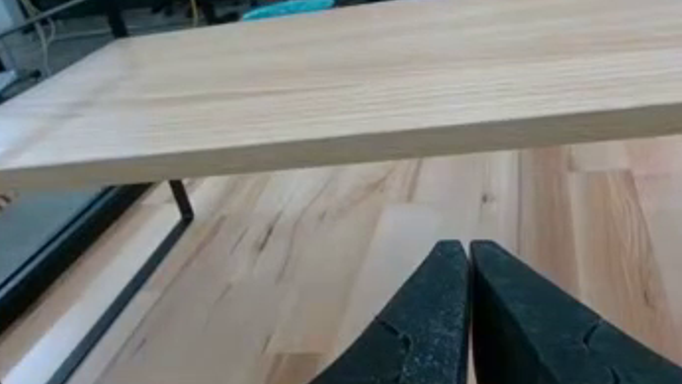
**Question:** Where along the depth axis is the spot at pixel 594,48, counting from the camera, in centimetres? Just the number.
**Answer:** 24.9

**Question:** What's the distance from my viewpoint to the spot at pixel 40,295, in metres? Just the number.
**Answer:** 0.507

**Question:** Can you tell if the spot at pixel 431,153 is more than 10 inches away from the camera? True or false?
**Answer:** false

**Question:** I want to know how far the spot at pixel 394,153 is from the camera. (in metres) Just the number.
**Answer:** 0.223

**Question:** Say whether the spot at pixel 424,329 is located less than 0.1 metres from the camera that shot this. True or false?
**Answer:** true

